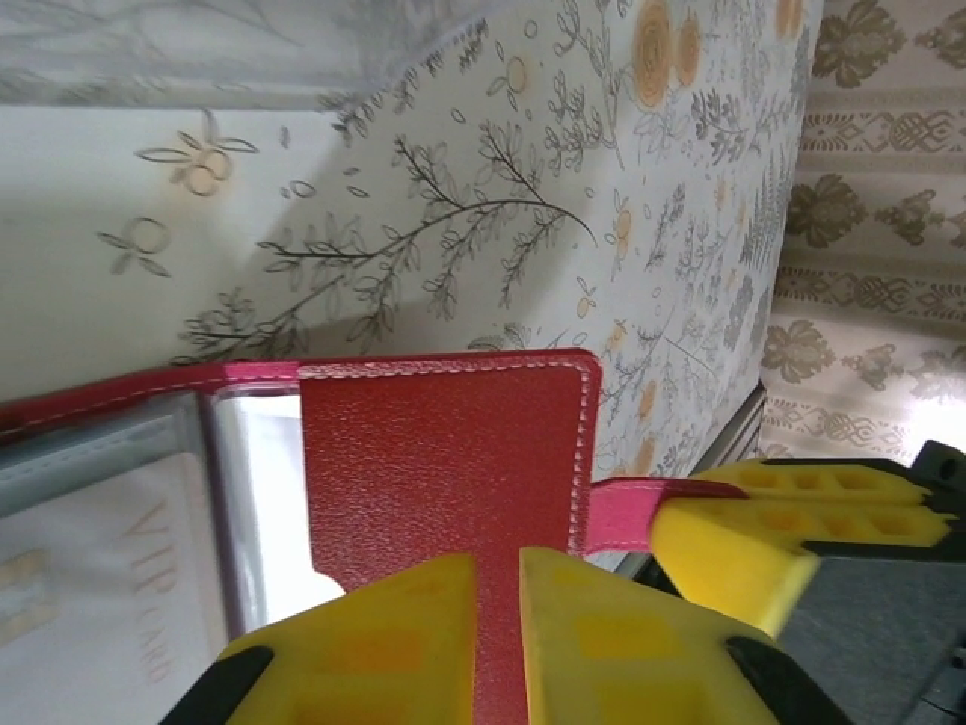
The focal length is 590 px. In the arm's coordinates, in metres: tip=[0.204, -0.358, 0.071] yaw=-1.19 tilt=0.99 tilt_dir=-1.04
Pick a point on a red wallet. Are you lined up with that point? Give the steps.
Red wallet: at (441, 453)
Where the gripper would land if it went straight down: (352, 515)
Error right in the image: about 0.014 m
Error up in the image: about 0.010 m
Image right, in the arm's axes = (cos(yaw), sin(yaw)) = (cos(-1.19), sin(-1.19)) = (0.372, -0.928)
Image up, in the arm's axes = (-sin(yaw), cos(yaw)) = (0.928, 0.372)
Move = error right * image right + error up * image up = 0.014 * (0.372, -0.928) + 0.010 * (0.928, 0.372) = (0.014, -0.009) m
Goal = tip + move = (0.204, -0.358) + (0.014, -0.009) = (0.218, -0.367) m
Distance to move = sqrt(0.014^2 + (-0.009)^2) = 0.017 m
Lined up (within 0.02 m)? 0.017 < 0.02, so yes
